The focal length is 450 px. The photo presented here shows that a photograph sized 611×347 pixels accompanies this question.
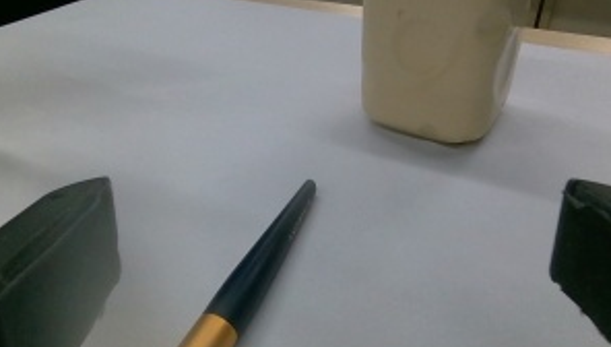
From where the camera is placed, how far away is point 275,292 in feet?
0.650

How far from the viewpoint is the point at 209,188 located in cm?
25.7

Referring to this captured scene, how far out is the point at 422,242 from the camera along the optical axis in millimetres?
217

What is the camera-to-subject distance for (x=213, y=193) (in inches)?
10.02

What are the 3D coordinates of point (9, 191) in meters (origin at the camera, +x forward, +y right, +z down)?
(0.265, -0.180, 0.011)

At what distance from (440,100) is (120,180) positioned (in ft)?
0.640

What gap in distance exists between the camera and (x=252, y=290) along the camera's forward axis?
0.606ft

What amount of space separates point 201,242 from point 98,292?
147 millimetres

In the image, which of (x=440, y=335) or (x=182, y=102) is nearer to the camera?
(x=440, y=335)

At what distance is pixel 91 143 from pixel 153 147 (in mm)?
46

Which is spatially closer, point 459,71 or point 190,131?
point 459,71

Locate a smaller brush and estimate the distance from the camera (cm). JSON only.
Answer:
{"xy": [252, 288], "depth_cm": 18.5}

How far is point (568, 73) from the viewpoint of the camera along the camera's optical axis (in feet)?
1.146

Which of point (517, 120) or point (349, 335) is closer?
point (349, 335)

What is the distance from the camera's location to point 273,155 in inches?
11.03

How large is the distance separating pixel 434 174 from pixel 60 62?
1.210ft

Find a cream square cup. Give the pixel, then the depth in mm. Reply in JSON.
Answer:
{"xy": [442, 29], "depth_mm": 234}

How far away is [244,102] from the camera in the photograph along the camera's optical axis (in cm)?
34.0

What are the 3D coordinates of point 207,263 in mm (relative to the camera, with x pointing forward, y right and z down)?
(213, -47, 43)
